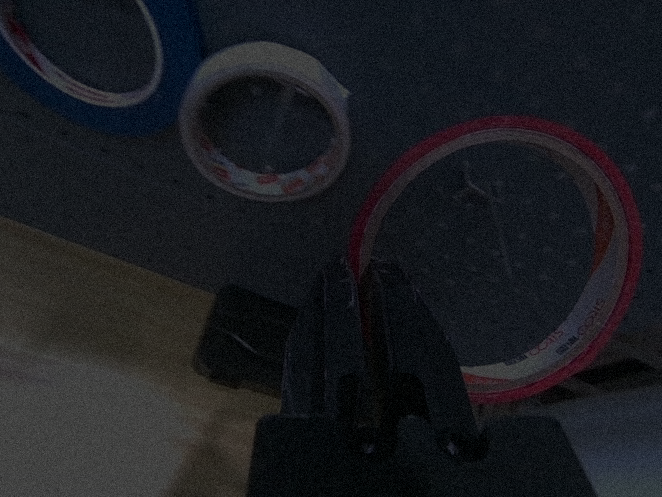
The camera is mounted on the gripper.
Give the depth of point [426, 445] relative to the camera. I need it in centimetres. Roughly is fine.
In camera coordinates, point [426, 445] has a depth of 6 cm.
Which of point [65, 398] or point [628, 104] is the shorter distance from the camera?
Of point [65, 398] and point [628, 104], the shallower in depth is point [628, 104].
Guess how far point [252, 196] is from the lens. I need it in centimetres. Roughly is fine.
The estimated depth of point [252, 196] from the camera is 24 cm.
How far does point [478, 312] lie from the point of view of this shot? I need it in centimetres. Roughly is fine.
The estimated depth of point [478, 312] from the camera is 35 cm.
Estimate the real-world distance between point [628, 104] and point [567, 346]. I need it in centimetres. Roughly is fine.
The direct distance between point [628, 104] and point [567, 346] works out to 14 cm.
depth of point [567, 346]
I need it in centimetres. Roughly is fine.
The camera is separated from point [567, 346] by 14 cm.
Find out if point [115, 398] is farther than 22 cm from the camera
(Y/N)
Y
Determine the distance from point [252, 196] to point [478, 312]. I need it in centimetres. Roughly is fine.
The vector from point [252, 196] to point [478, 312] has a length of 23 cm.
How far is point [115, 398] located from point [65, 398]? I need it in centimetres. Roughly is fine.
Point [115, 398] and point [65, 398] sit about 3 cm from each other.
